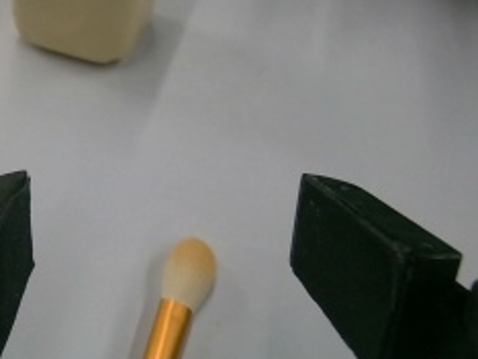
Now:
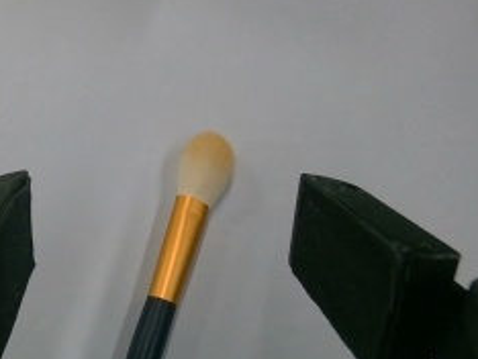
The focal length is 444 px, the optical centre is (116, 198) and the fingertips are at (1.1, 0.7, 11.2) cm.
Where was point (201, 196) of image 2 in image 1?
[184, 300]
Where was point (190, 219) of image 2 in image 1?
[174, 322]
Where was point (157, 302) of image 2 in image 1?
out of view
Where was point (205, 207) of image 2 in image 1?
[188, 310]
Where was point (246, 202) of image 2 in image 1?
[228, 309]
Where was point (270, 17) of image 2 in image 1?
[250, 133]
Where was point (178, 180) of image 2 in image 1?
[162, 284]
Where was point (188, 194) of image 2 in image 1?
[172, 298]
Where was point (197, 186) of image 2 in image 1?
[180, 290]
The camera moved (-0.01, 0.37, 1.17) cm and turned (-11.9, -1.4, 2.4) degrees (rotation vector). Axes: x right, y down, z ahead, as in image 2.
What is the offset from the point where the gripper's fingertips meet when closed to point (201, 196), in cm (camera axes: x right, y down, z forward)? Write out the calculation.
Match in image 1: (184, 300)
Lens distortion: small
Corrected for the turn = (184, 300) rotated by (11.9, 1.4, -2.4) degrees = (196, 203)
Disparity in y = 203 - 196 = 7 px, too small to triangulate
Depth ~ 19.3 cm
Right of the camera = (x - centre x) * depth / focal length = (201 - 116) * 19.3 / 444 = 3.7 cm
Down from the camera = (y - centre y) * depth / focal length = (196 - 198) * 19.3 / 444 = -0.1 cm
Offset = (right, down, depth) - fingertips = (3.7, -0.1, 19.3) - (1.1, 0.7, 11.2) = (2.6, -0.8, 8.1) cm
Would the fingertips close on that exact spot? no
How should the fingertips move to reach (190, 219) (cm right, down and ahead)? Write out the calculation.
Match in image 1: (174, 322)
Lens distortion: small
Corrected for the turn = (174, 322) rotated by (11.9, 1.4, -2.4) degrees = (186, 224)
Disparity in y = 224 - 219 = 5 px, too small to triangulate
Depth ~ 19.0 cm
Right of the camera = (x - centre x) * depth / focal length = (190 - 116) * 19.0 / 444 = 3.2 cm
Down from the camera = (y - centre y) * depth / focal length = (219 - 198) * 19.0 / 444 = 0.9 cm
Offset = (right, down, depth) - fingertips = (3.2, 0.9, 19.0) - (1.1, 0.7, 11.2) = (2.1, 0.2, 7.8) cm
Would the fingertips close on that exact spot? no
